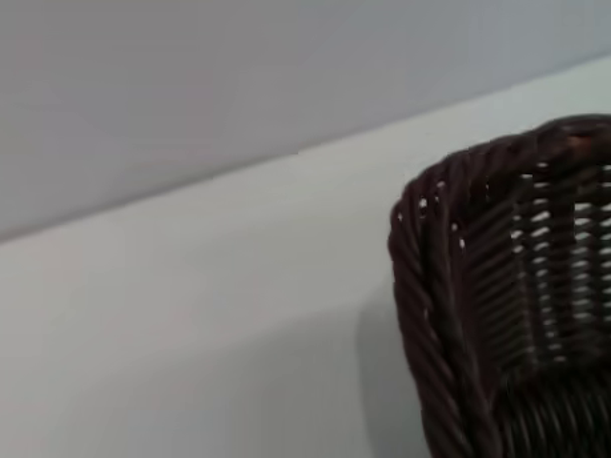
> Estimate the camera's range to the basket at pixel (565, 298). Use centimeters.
approx. 36.4 centimeters
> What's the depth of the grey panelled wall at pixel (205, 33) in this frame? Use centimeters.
approx. 40.7 centimeters
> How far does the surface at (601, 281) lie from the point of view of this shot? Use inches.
approx. 14.3 inches
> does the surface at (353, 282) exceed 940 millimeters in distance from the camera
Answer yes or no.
no
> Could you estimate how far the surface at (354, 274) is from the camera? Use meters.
approx. 0.431 meters
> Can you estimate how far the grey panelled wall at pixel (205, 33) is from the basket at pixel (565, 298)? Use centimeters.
approx. 21.4 centimeters
